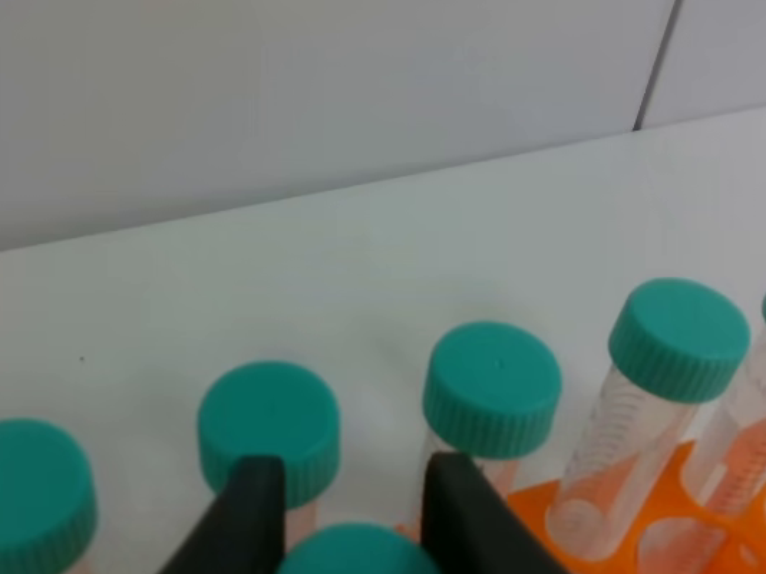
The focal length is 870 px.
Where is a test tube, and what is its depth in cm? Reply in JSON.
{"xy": [679, 336], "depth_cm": 14.7}
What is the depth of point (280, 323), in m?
0.320
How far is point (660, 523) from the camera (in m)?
0.182
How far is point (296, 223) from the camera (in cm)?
36.8
